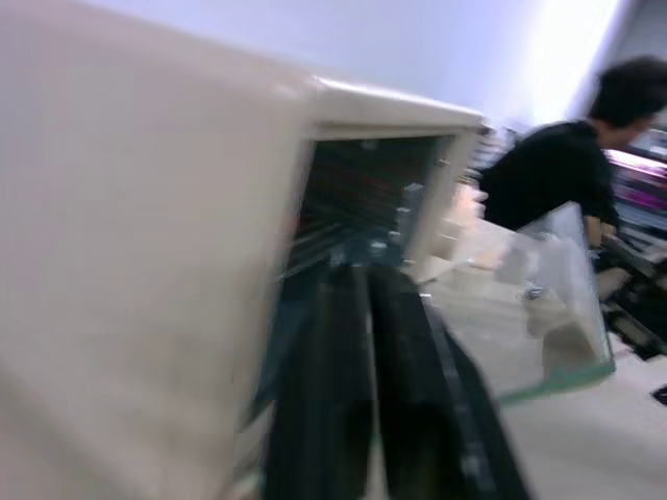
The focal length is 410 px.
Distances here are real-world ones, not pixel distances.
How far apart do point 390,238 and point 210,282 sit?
29.7 cm

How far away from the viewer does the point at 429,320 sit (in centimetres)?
7.0

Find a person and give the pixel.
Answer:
(552, 177)

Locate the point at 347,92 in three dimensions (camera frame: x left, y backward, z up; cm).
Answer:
(-0.4, -12.8, 5.0)

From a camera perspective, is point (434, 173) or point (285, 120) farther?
point (434, 173)

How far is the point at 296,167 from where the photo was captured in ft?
0.367

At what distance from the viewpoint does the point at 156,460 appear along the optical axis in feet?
0.538

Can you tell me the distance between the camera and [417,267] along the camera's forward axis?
408 mm

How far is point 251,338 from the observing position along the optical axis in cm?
12.9

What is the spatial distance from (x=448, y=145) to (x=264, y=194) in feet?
0.903

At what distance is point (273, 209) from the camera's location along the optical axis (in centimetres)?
11.5

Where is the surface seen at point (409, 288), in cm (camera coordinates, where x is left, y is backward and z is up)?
(-1.4, -7.7, -0.7)

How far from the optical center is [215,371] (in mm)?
136

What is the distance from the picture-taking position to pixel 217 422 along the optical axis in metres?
0.144

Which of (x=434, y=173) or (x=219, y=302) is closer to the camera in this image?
(x=219, y=302)

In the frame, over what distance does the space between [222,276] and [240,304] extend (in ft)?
0.033
